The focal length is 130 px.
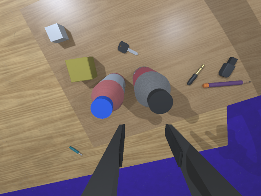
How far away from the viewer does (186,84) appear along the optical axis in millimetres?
340

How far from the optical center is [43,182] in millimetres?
445

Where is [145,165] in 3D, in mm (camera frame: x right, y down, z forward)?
(162, 712, 1351)

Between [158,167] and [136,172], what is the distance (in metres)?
0.25

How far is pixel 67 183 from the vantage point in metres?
1.42

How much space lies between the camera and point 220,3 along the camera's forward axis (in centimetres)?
28.4

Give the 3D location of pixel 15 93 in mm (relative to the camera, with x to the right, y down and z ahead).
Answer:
(-311, -13, 345)

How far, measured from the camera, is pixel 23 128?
14.90 inches

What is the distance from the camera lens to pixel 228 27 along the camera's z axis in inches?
11.78

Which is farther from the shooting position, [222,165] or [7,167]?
[222,165]

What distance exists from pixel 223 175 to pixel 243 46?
5.420 ft

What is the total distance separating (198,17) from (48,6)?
34.0 centimetres

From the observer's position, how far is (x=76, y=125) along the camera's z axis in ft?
1.24

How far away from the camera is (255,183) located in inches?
57.06

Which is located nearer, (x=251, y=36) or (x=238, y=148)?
(x=251, y=36)

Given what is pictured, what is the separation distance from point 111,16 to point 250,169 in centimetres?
197.8

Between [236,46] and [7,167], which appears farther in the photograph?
[7,167]
